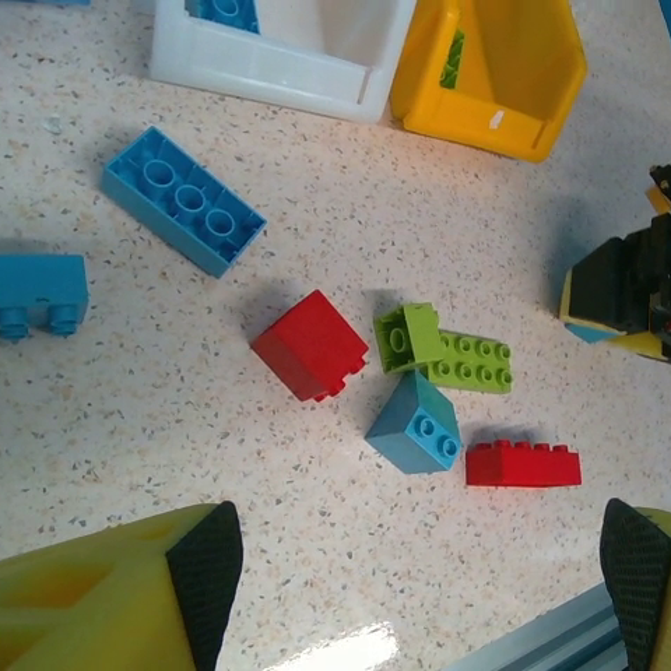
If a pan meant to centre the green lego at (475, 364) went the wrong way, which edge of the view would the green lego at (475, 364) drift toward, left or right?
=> Right.
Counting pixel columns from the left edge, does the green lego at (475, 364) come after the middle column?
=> Yes.
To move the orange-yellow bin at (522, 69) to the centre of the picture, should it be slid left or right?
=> Left.
